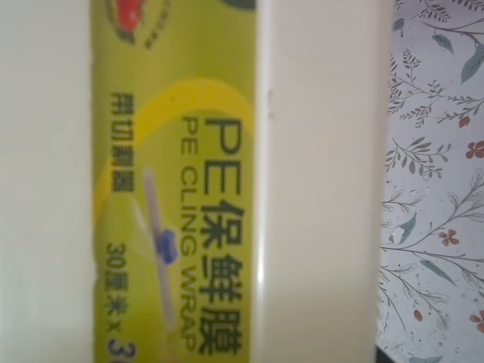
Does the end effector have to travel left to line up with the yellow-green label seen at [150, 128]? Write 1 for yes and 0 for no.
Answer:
1
